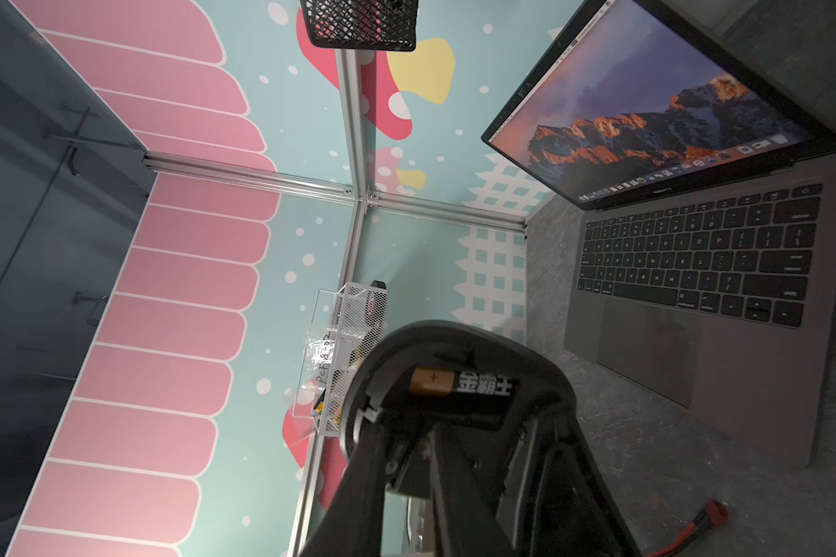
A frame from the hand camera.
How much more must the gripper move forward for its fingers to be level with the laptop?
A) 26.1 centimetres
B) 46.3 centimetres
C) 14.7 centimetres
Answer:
A
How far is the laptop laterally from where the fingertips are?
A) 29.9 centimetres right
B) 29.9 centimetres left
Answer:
A
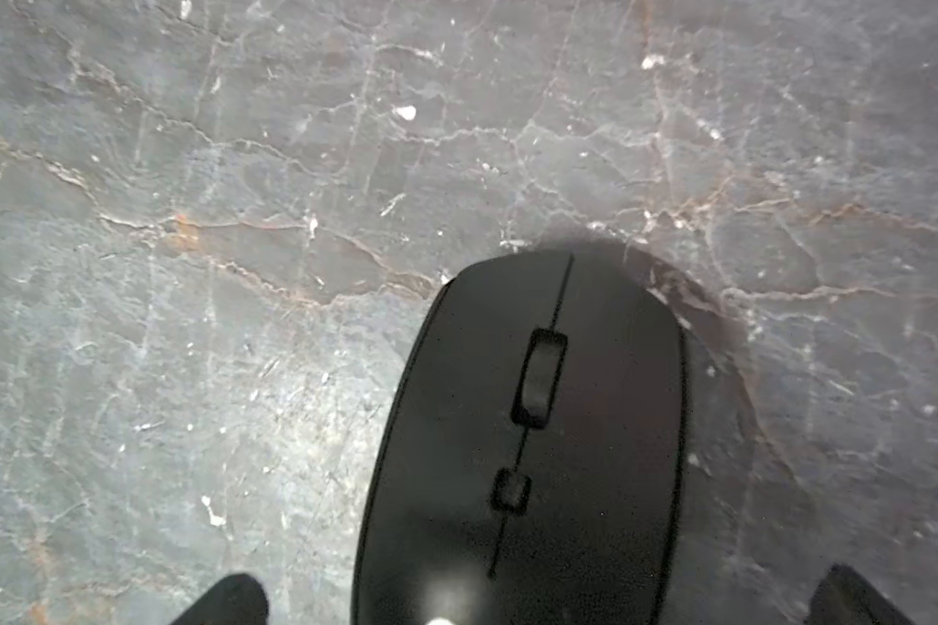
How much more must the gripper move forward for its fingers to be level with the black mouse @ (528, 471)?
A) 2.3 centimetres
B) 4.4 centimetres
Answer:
A
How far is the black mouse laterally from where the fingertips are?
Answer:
0.2 centimetres left
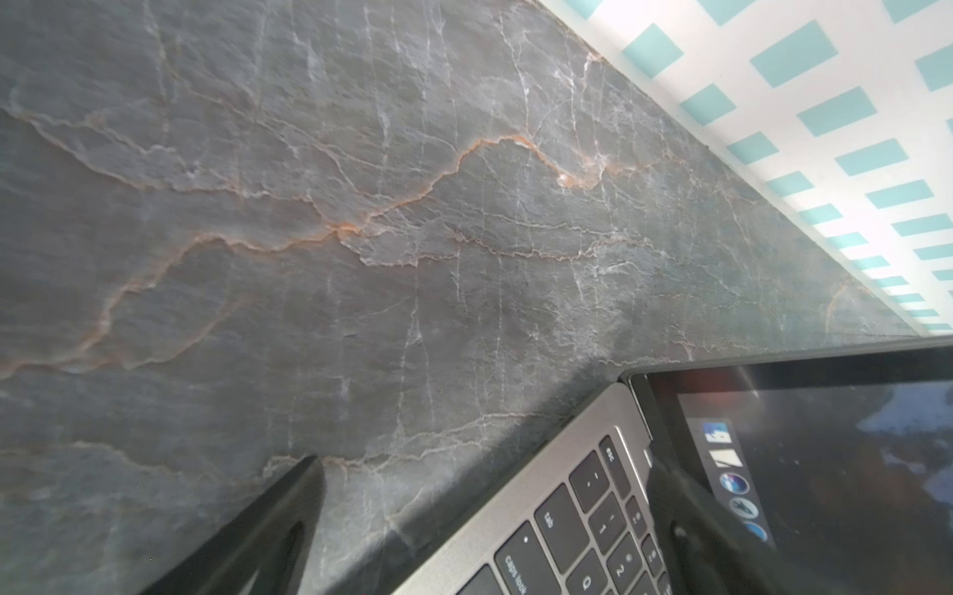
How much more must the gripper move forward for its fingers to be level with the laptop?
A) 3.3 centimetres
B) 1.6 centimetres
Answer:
B
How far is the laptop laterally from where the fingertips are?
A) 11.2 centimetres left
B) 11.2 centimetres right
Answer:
B
